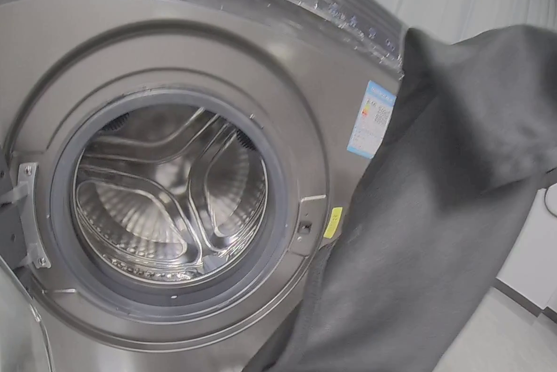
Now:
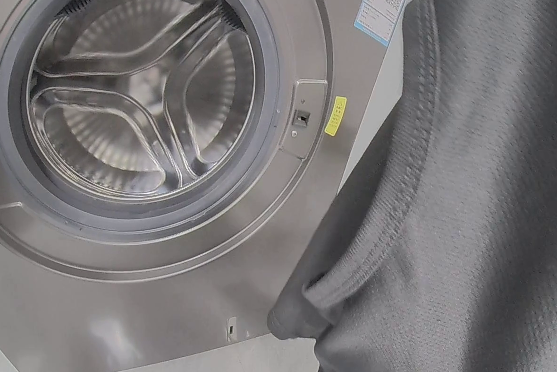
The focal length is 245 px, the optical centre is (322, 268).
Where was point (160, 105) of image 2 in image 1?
[183, 187]
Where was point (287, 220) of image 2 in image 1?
[292, 302]
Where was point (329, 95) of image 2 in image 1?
[328, 206]
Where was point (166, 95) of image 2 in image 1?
[189, 179]
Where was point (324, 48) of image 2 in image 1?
[323, 169]
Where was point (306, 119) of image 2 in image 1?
[309, 227]
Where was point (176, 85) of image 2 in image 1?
[198, 171]
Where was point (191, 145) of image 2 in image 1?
[210, 222]
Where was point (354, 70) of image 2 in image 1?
[348, 183]
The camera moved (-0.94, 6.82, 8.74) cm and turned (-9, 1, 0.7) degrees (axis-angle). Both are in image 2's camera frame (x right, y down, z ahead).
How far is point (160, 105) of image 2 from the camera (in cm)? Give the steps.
Same point in image 1: (183, 187)
Lens distortion: too large to triangulate
Estimated depth: about 37.9 cm
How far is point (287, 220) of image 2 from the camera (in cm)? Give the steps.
Same point in image 1: (292, 302)
Lens distortion: small
Corrected for the turn = (292, 302) rotated by (9, -1, -0.7) degrees = (288, 264)
Disparity in y = 264 - 220 = 44 px
Pixels from centre = 264 - 268 = -4 px
Depth = (focal length * move down - pixels from centre * move ahead) / disparity = (245 * 6.82 - (-4) * 8.74) / 44 = (1670.9 - (-34.96)) / 44 = 1705.86 / 44 = 38.8 cm
